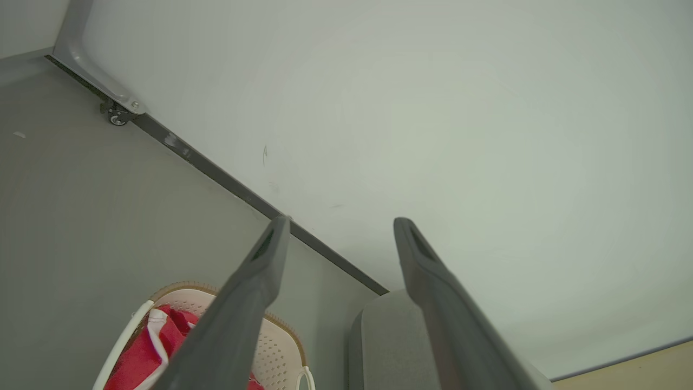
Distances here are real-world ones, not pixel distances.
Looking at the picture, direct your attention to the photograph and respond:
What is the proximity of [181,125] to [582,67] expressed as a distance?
1.01m

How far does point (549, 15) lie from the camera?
1.780ft

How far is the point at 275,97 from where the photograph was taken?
650 mm

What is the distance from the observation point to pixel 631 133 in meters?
0.69

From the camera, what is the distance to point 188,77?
0.61 metres

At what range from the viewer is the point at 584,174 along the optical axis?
77.0cm

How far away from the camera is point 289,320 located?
27.66 inches

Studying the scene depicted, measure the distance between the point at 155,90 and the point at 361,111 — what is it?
515mm

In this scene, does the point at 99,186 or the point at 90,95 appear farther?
the point at 90,95

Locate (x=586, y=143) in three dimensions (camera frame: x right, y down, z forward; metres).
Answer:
(0.674, -0.176, 0.709)

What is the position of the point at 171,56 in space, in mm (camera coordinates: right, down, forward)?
(-406, -346, 586)

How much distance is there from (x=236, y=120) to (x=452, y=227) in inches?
29.57

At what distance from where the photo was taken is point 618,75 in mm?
596

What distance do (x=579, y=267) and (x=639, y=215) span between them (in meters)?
0.28

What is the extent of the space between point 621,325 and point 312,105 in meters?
1.91

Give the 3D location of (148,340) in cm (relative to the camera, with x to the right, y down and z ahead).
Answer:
(-27.8, 18.8, 35.3)

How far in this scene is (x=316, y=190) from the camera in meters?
0.81

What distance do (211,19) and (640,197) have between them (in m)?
1.35

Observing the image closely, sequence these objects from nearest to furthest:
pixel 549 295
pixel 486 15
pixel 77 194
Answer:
pixel 77 194 < pixel 486 15 < pixel 549 295

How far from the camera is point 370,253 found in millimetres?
977

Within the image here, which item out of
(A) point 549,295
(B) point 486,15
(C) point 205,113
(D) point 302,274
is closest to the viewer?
(B) point 486,15

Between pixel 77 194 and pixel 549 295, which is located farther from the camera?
pixel 549 295

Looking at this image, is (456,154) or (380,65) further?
(456,154)
